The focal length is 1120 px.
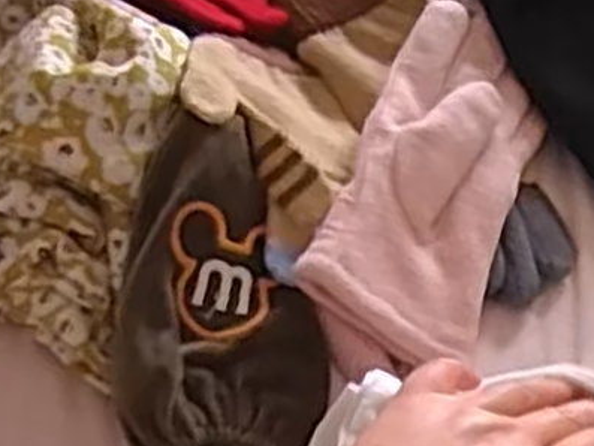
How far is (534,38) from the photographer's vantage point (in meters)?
0.605

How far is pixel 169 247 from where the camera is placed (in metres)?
0.493

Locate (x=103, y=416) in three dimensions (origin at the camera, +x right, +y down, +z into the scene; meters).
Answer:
(-0.086, 0.087, 0.505)

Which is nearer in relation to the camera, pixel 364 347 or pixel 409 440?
pixel 409 440

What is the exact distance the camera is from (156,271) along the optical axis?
489mm

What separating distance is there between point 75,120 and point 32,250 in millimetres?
62

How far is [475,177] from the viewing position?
54.5 cm

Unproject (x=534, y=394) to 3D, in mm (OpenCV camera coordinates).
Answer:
(99, 71, 469)

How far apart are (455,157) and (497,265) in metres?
0.056

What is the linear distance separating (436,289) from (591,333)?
0.085m

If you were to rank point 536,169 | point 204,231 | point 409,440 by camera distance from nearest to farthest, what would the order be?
point 409,440, point 204,231, point 536,169

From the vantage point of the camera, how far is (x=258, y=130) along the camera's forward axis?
0.526 metres

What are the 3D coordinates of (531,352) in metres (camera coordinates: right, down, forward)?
(0.112, 0.062, 0.538)

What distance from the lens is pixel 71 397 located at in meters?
0.504

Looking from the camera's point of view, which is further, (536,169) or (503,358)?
(536,169)

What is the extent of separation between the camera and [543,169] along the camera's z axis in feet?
1.946

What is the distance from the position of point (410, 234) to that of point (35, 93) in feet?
0.602

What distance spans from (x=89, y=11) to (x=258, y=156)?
12.0cm

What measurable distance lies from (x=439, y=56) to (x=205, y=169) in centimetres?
15.3

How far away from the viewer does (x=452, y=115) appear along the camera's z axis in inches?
21.52

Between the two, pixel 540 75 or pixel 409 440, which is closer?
pixel 409 440

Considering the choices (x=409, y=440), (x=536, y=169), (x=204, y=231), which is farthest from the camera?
(x=536, y=169)

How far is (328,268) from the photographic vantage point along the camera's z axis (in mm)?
501
